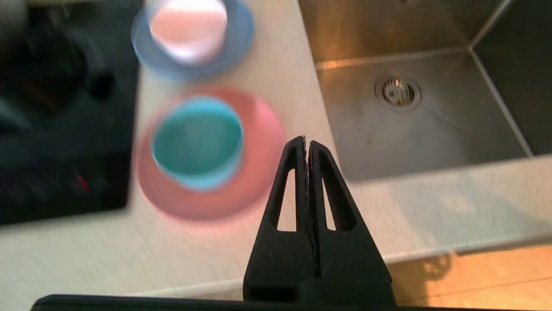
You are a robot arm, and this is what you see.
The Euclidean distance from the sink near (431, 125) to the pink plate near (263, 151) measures 48.7 centimeters.
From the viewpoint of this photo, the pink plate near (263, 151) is 36.5 centimeters away.
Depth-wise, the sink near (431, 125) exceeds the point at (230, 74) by 23.1 centimeters.
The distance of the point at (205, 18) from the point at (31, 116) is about 29.1 centimeters.
